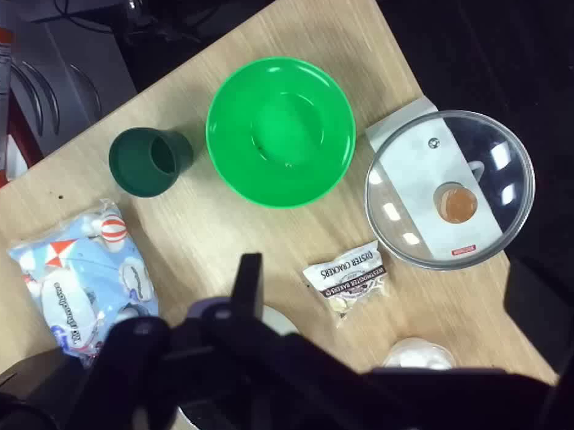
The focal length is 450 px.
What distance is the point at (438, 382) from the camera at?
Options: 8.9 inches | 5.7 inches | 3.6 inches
3.6 inches
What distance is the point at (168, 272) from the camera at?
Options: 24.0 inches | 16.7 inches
24.0 inches
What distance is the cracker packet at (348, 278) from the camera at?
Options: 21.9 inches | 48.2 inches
21.9 inches
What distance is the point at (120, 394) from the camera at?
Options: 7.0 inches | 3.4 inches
3.4 inches
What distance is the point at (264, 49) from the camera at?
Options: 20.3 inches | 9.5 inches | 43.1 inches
20.3 inches
